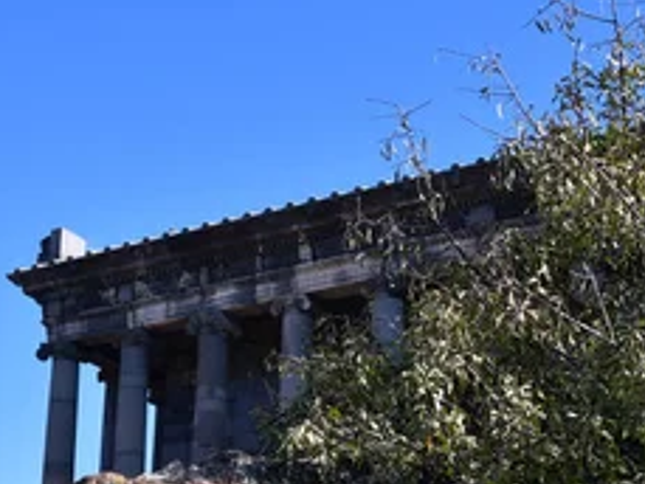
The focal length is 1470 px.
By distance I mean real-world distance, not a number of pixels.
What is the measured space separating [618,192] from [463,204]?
38.2 feet

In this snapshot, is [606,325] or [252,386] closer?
[606,325]

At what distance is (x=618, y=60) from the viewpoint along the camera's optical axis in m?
7.69

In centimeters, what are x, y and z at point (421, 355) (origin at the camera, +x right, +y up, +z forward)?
(44, -51, 649)

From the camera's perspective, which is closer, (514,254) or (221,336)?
(514,254)

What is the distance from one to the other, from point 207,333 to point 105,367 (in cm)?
386

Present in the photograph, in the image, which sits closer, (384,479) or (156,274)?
(384,479)

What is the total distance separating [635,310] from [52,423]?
20381 millimetres

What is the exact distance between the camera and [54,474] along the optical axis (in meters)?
24.8

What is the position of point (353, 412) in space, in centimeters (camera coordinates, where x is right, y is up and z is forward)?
(15, -81, 691)

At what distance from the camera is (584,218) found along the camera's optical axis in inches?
270

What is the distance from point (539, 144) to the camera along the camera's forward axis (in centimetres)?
749

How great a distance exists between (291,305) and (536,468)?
56.5 ft

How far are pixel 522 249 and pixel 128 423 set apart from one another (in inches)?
714

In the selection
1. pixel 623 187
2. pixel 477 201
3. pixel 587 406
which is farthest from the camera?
pixel 477 201

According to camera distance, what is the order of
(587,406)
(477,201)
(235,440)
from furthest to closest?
(235,440)
(477,201)
(587,406)

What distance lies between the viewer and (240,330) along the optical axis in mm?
24431

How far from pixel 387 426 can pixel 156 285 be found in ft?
61.6

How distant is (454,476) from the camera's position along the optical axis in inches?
239

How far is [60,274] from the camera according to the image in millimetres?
25594

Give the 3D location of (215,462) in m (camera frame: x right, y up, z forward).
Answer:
(-0.72, -1.49, 9.82)

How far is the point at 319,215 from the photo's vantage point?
22.7 meters

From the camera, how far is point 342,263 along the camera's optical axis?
22.5 metres
